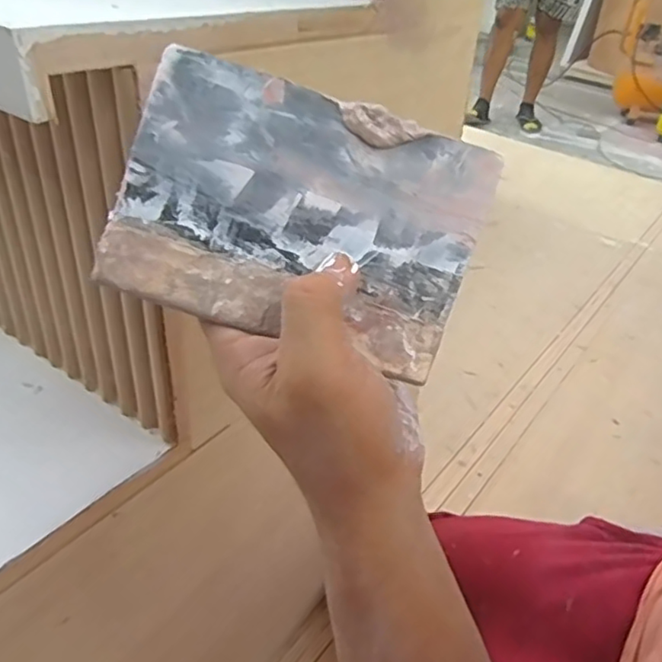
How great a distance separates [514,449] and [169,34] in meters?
0.86

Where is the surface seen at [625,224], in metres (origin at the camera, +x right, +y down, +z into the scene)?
(0.907, -0.328, 1.773)

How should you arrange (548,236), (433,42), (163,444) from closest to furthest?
(163,444) < (433,42) < (548,236)

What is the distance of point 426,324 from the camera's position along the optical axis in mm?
229

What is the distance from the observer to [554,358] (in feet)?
3.87

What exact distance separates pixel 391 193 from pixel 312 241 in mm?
37

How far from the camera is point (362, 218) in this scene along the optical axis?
0.768 ft

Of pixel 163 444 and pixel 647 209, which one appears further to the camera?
pixel 647 209

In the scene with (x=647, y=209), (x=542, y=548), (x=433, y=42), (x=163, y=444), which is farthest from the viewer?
(x=647, y=209)

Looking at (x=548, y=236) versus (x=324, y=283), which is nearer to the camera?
(x=324, y=283)

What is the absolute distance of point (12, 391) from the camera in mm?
435

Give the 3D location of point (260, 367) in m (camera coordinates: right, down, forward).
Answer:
(-0.025, 0.013, 0.219)

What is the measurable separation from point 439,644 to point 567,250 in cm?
155.6

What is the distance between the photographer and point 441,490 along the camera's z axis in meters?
0.91

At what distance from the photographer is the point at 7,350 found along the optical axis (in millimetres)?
469

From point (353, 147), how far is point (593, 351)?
111.3 centimetres

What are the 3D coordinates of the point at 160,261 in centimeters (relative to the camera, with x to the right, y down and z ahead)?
(-6.3, -2.6, 23.2)

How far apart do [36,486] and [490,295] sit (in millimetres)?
1136

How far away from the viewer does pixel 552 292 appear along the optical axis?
1425mm

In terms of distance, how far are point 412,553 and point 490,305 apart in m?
1.15

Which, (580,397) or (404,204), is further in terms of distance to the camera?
(580,397)

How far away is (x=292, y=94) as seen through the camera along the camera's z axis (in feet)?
0.79

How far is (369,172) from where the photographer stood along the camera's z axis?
0.777 feet
